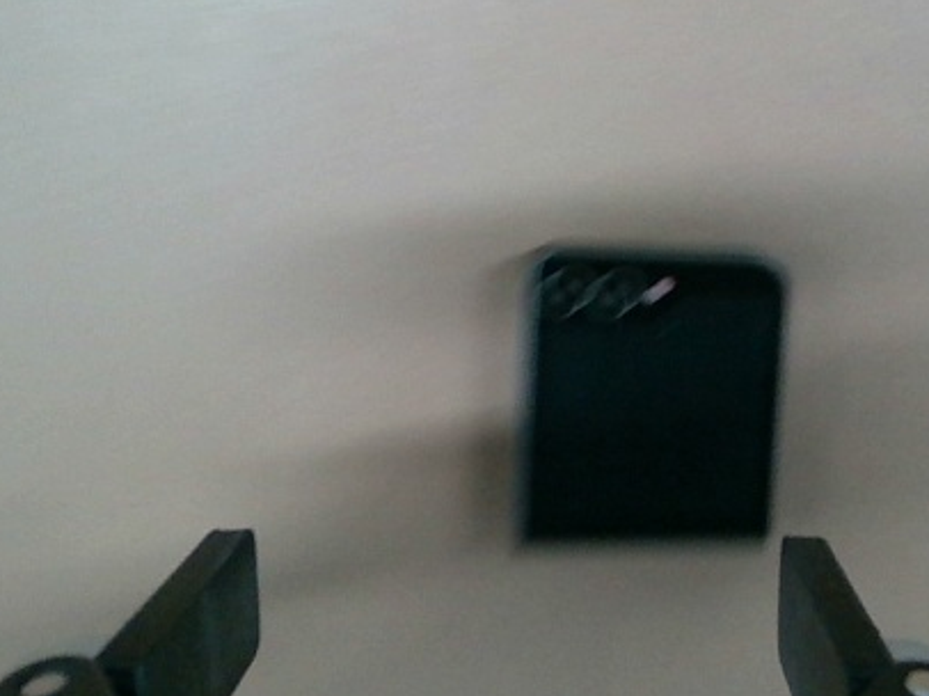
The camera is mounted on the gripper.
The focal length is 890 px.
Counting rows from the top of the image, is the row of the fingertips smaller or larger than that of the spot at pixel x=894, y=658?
The row number is smaller for the fingertips.
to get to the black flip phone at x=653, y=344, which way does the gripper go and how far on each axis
3.0 cm right, 2.3 cm up and 7.0 cm forward from the fingertips.
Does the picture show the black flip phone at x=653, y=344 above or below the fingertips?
The black flip phone at x=653, y=344 appears above the fingertips in the picture.
